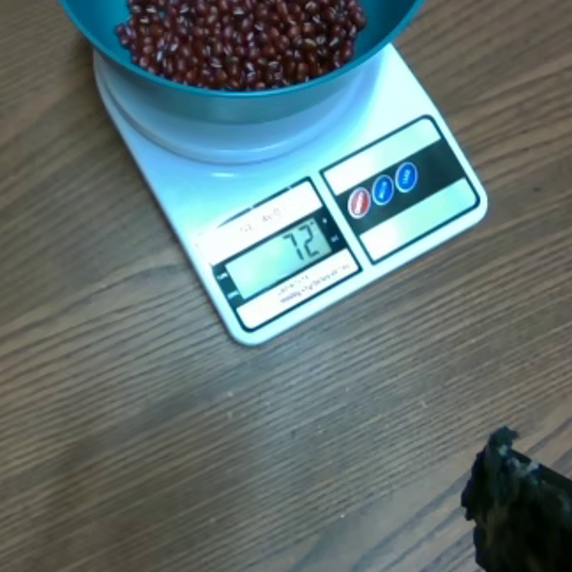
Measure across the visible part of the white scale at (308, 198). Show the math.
Real span ≈ 15.1 cm
Edges: (163, 208), (410, 72)
Apparent span = √((410 − 163)² + (208 − 72)²) = 282 px
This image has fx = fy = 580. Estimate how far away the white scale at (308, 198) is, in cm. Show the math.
Depth = focal length × real span / apparent span = 580 × 15.1 / 282 = 31.1 cm
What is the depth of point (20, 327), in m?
0.305
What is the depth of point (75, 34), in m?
0.343
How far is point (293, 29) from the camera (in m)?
0.280
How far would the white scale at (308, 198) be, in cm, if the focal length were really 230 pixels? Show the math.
Depth = focal length × real span / apparent span = 230 × 15.1 / 282 = 12.3 cm
